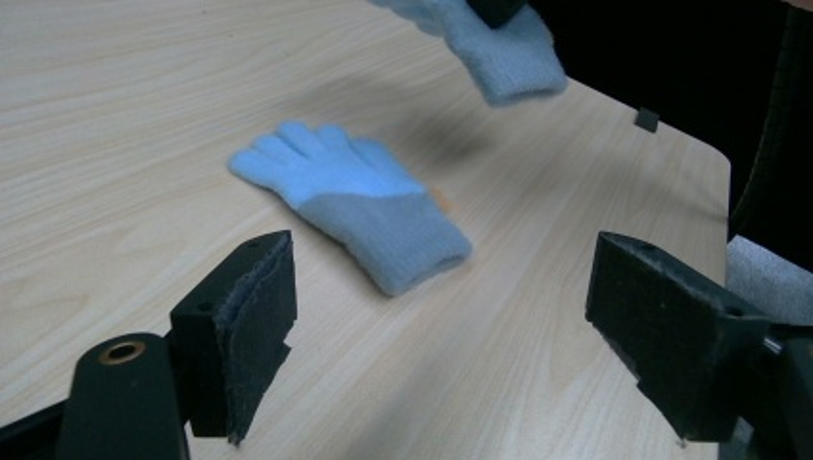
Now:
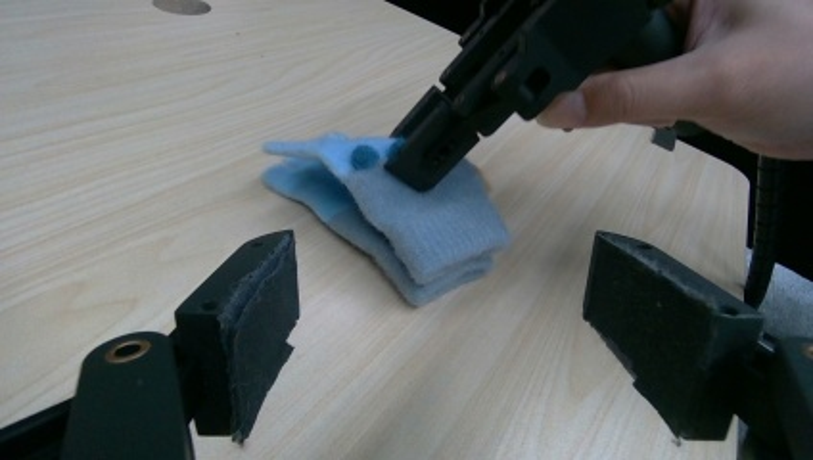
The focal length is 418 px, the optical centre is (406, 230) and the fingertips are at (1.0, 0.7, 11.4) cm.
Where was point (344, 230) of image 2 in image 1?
[314, 219]
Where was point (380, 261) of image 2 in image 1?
[353, 250]
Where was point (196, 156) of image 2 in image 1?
[156, 141]
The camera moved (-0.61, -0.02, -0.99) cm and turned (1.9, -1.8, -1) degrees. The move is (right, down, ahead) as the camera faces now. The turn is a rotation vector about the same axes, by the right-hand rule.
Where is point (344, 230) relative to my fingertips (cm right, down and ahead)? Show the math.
Same point in image 1: (314, 219)
Lens distortion: small
With the camera's turn undone = (314, 219) rotated by (-1.9, 1.8, 1) degrees = (328, 231)
Disparity in x = 328 - 344 = -16 px
Pixels from centre = 328 - 406 = -78 px
Depth = (focal length * move right - pixels from centre * move ahead) / disparity = (418 * (-0.61) - (-78) * (-0.99)) / (-16) = (-254.98 - 77.22) / (-16) = -332.2 / (-16) = 20.8 cm
Right of the camera = (x - centre x) * depth / focal length = (344 - 406) * 20.8 / 418 = -3.1 cm
Down from the camera = (y - centre y) * depth / focal length = (230 - 230) * 20.8 / 418 = 0.0 cm
From the fingertips = (right, down, depth) - fingertips = (-3.1, 0.0, 20.8) - (1.0, 0.7, 11.4) = (-4.1, -0.7, 9.4) cm
Would closing now pinch that exact spot? no
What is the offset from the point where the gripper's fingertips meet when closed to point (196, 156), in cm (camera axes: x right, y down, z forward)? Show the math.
Same point in image 1: (156, 141)
Lens distortion: small
With the camera's turn undone = (156, 141) rotated by (-1.9, 1.8, 1) degrees = (176, 153)
Disparity in x = 176 - 196 = -20 px
Pixels from centre = 176 - 406 = -230 px
Depth = (focal length * move right - pixels from centre * move ahead) / disparity = (418 * (-0.61) - (-230) * (-0.99)) / (-20) = (-254.98 - 227.7) / (-20) = -482.68 / (-20) = 24.1 cm
Right of the camera = (x - centre x) * depth / focal length = (196 - 406) * 24.1 / 418 = -12.1 cm
Down from the camera = (y - centre y) * depth / focal length = (156 - 230) * 24.1 / 418 = -4.3 cm
From the fingertips = (right, down, depth) - fingertips = (-12.1, -4.3, 24.1) - (1.0, 0.7, 11.4) = (-13.1, -5.0, 12.7) cm
Would closing now pinch that exact spot? no
